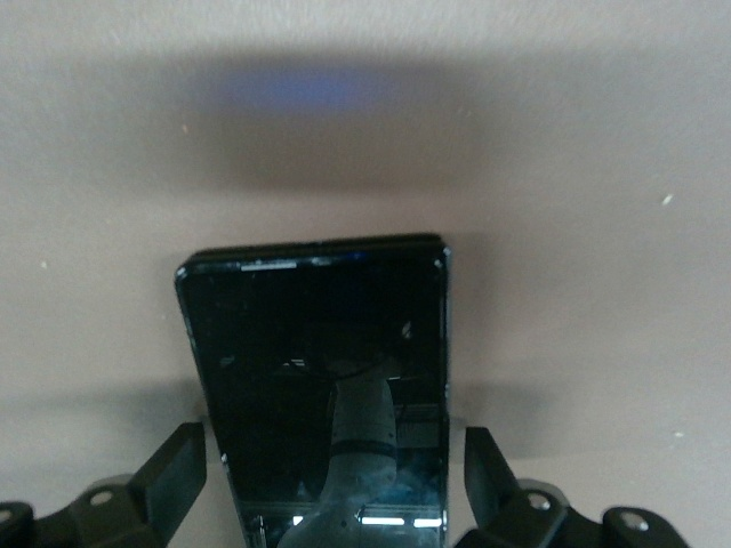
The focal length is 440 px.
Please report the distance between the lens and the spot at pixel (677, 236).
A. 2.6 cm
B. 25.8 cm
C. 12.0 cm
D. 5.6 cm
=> C. 12.0 cm
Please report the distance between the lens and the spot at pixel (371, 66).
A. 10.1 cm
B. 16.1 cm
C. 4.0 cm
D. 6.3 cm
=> A. 10.1 cm
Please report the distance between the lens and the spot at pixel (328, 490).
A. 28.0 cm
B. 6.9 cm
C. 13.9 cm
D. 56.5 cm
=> C. 13.9 cm
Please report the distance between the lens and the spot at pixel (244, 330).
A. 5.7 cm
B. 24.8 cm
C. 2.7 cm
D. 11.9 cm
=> D. 11.9 cm
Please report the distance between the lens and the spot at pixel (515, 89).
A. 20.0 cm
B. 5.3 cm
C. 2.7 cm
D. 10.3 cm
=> D. 10.3 cm
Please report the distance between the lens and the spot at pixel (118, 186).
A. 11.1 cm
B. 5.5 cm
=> A. 11.1 cm
